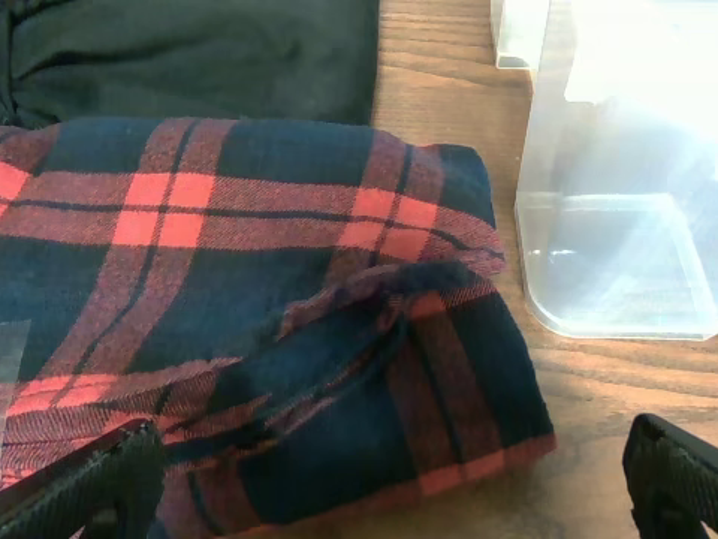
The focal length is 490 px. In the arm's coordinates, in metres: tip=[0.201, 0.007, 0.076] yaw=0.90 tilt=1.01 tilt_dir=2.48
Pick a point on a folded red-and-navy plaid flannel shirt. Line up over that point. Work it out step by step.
Folded red-and-navy plaid flannel shirt: pixel (201, 256)
Where the gripper would land: (381, 491)
Error right in the image ≈ -0.063 m
Error up in the image ≈ 0.069 m
Image right, in the arm's axes = (cos(yaw), sin(yaw)) = (cos(0.90), sin(0.90)) = (0.622, 0.783)
Image up, in the arm's axes = (-sin(yaw), cos(yaw)) = (-0.783, 0.622)
Move = error right * image right + error up * image up = -0.063 * (0.622, 0.783) + 0.069 * (-0.783, 0.622) = (-0.093, -0.006) m
Target = tip + move = (0.201, 0.007) + (-0.093, -0.006) = (0.108, 0.001) m
Length of the move = sqrt((-0.093)^2 + (-0.006)^2) = 0.093 m
Already lined up (within 0.02 m)? 0.093 >= 0.02, so no
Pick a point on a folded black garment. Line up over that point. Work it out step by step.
Folded black garment: pixel (171, 54)
Where the gripper would land: (381, 491)
Error right in the image ≈ -0.104 m
Error up in the image ≈ 0.189 m
Image right, in the arm's axes = (cos(yaw), sin(yaw)) = (cos(0.90), sin(0.90)) = (0.622, 0.783)
Image up, in the arm's axes = (-sin(yaw), cos(yaw)) = (-0.783, 0.622)
Move = error right * image right + error up * image up = -0.104 * (0.622, 0.783) + 0.189 * (-0.783, 0.622) = (-0.213, 0.036) m
Target = tip + move = (0.201, 0.007) + (-0.213, 0.036) = (-0.012, 0.043) m
Length of the move = sqrt((-0.213)^2 + 0.036^2) = 0.216 m
Already lined up (within 0.02 m)? 0.216 >= 0.02, so no
